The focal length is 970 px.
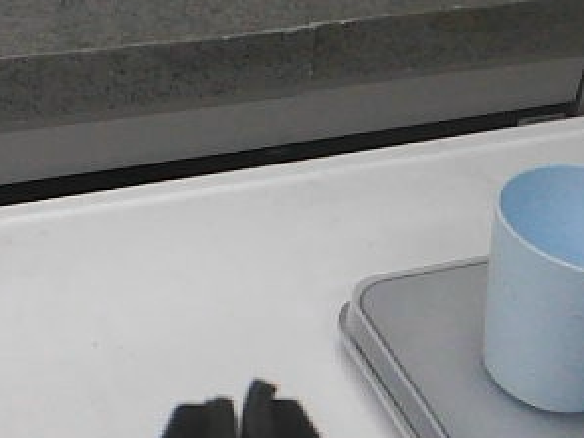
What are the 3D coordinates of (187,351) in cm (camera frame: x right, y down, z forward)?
(-5.2, 6.6, 48.0)

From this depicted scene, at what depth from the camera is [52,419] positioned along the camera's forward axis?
0.437 meters

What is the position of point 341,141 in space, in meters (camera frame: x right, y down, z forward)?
(0.033, -0.052, 0.657)

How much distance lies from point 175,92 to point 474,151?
213 mm

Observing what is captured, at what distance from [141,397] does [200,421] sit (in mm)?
347

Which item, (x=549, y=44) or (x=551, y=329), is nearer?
(x=551, y=329)

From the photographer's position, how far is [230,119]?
609 mm

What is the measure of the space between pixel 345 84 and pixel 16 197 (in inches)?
8.58

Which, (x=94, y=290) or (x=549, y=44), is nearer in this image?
(x=94, y=290)

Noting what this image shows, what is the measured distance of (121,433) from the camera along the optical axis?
0.432 m

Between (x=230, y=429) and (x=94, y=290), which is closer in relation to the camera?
(x=230, y=429)

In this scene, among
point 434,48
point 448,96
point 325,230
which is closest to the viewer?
point 325,230

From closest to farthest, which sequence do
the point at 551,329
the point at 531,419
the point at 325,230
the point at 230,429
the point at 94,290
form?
the point at 230,429, the point at 551,329, the point at 531,419, the point at 94,290, the point at 325,230

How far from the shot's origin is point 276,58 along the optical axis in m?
0.581

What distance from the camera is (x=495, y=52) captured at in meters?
0.645

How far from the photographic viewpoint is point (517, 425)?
40.7cm

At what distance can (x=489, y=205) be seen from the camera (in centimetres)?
60.7

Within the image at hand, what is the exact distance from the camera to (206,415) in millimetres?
117

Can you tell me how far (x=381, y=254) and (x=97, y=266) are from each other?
0.527ft

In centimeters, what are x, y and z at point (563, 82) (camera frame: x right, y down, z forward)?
(18.9, -9.5, 69.8)

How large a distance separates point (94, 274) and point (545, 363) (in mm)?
249

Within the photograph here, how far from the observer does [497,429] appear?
40.4cm

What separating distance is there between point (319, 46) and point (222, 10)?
0.207 ft
